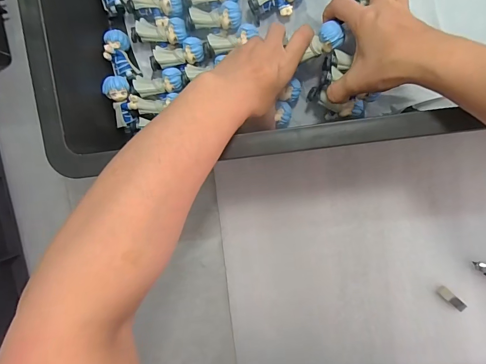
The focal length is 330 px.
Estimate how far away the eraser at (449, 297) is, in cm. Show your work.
Edges: (438, 287), (464, 310)
Actual span ≈ 4.4 cm
Apparent span = √((464 − 438)² + (310 − 287)²) = 35 px
Depth = focal length × actual span ÷ apparent span = 330 × 4.4 ÷ 35 = 41.5 cm
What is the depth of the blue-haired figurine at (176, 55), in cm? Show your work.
Edges: (150, 58), (205, 51)
Actual span ≈ 6.4 cm
Apparent span = √((205 − 150)² + (58 − 51)²) = 55 px
Depth = focal length × actual span ÷ apparent span = 330 × 6.4 ÷ 55 = 38.4 cm
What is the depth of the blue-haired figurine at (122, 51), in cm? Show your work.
Edges: (111, 29), (128, 79)
Actual span ≈ 6.3 cm
Apparent span = √((128 − 111)² + (79 − 29)²) = 53 px
Depth = focal length × actual span ÷ apparent span = 330 × 6.3 ÷ 53 = 39.2 cm
